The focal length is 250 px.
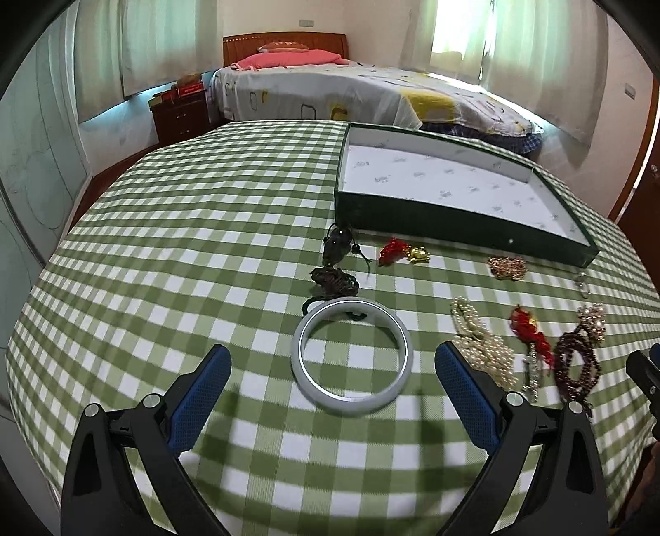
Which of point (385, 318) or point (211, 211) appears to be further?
point (211, 211)

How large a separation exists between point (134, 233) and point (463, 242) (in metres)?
0.335

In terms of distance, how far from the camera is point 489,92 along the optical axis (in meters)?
1.161

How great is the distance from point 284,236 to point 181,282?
0.092 meters

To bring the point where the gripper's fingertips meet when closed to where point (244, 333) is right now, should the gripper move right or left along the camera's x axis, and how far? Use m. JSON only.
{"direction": "left", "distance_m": 0.055}

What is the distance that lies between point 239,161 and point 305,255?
0.688 ft

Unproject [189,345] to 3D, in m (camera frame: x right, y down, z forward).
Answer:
(-0.091, 0.044, 0.137)

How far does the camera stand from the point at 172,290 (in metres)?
0.164

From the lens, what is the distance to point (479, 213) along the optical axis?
0.180 m

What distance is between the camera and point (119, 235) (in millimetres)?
206

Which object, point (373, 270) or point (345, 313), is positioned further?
point (373, 270)

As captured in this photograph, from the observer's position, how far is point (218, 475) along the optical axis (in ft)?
0.294

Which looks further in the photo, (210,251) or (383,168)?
(383,168)

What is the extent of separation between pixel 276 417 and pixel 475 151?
421 millimetres

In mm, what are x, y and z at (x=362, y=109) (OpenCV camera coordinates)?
(79, -456, 580)

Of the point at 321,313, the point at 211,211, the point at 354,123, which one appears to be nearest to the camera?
the point at 321,313

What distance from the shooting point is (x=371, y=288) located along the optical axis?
0.174 metres

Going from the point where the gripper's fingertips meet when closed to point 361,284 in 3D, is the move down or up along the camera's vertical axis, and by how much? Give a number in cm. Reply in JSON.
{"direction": "up", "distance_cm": 2.9}

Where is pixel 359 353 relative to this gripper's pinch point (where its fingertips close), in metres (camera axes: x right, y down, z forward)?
(0.015, 0.010, 0.012)

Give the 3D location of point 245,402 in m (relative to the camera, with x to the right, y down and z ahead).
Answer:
(-0.048, 0.069, 0.119)

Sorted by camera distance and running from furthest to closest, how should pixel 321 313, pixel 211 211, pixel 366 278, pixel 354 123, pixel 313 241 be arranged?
pixel 354 123
pixel 211 211
pixel 313 241
pixel 366 278
pixel 321 313

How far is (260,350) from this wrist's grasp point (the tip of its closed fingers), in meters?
0.045

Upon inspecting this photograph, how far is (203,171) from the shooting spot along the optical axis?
29.0 centimetres

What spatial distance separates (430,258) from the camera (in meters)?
0.194

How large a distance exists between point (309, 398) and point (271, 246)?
121 mm

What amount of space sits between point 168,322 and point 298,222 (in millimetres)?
135

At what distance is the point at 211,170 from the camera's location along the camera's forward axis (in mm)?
291
